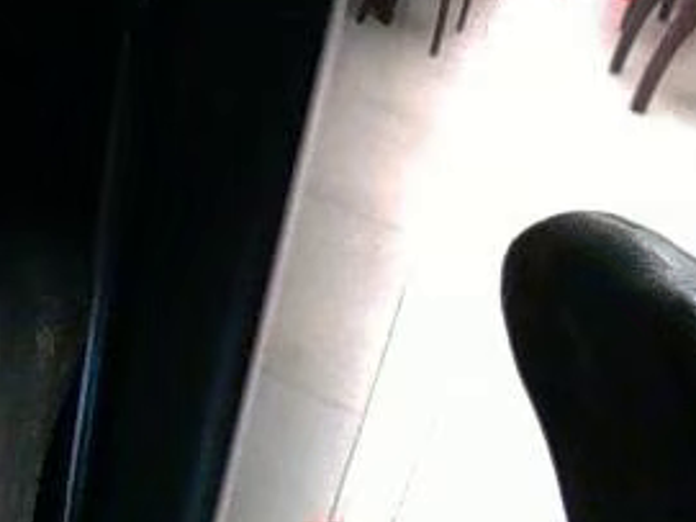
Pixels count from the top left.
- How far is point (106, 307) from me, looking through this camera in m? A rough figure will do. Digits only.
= 0.11
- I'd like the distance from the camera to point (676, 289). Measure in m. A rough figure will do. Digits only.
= 0.08
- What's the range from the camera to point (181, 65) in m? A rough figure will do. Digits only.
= 0.10
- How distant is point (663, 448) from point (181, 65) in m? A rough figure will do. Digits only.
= 0.05
